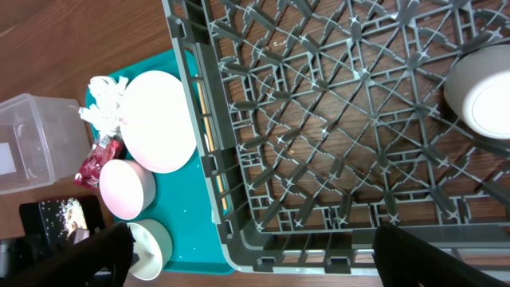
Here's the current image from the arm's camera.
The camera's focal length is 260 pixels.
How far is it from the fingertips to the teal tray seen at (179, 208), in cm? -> 44.1cm.
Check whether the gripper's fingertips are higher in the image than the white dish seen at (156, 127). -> No.
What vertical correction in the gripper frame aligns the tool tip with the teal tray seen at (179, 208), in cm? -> Down: 25.3cm.
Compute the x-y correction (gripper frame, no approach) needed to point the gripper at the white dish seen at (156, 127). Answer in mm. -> Left: 181mm, down: 102mm.
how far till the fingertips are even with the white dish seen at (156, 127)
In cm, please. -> 37.5cm.
